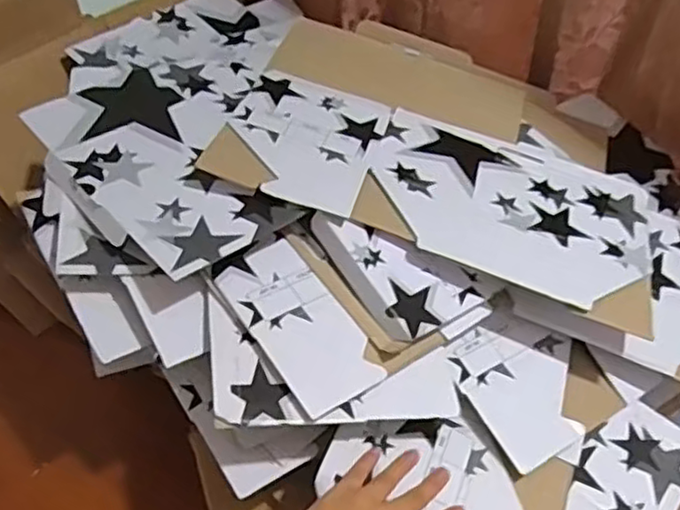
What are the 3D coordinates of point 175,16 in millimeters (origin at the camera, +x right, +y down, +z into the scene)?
(-236, -338, 1009)

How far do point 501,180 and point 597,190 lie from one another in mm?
105

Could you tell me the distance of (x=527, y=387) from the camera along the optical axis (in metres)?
0.610

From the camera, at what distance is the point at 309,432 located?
1.896 feet

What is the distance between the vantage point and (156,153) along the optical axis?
648 millimetres

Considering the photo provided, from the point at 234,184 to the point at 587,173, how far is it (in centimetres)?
36.7

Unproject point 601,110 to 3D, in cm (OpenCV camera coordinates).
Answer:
(31.5, -17.2, 86.8)

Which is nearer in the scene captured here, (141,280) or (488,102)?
(141,280)

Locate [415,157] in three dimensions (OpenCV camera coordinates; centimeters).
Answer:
(7.2, -9.3, 68.1)

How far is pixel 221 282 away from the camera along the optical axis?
0.573 m

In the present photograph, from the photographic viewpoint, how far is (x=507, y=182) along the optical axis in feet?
2.267

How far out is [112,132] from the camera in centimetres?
66.1

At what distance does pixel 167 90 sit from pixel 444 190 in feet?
0.990

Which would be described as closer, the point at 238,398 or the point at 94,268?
the point at 238,398

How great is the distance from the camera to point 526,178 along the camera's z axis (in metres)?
0.704

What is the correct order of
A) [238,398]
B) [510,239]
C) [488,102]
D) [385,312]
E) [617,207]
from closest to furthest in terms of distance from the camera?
[238,398] → [385,312] → [510,239] → [617,207] → [488,102]

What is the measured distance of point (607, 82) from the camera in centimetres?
86.8

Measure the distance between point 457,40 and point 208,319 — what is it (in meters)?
0.559

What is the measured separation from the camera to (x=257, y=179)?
0.609 meters

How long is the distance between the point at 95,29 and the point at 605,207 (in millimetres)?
691

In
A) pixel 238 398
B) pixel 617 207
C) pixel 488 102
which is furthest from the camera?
pixel 488 102

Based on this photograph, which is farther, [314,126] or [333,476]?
[314,126]

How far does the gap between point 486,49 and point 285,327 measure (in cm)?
53.5
